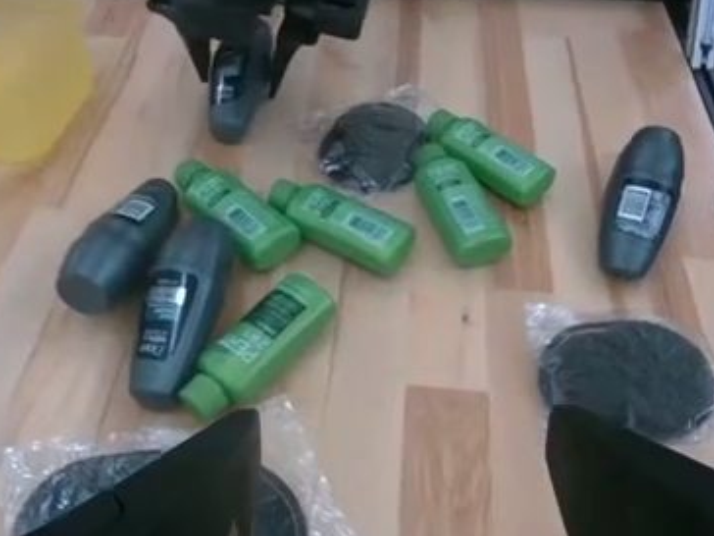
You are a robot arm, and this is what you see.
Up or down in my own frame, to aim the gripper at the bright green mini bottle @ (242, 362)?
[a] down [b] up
a
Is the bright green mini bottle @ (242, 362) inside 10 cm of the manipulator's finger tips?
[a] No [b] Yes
a
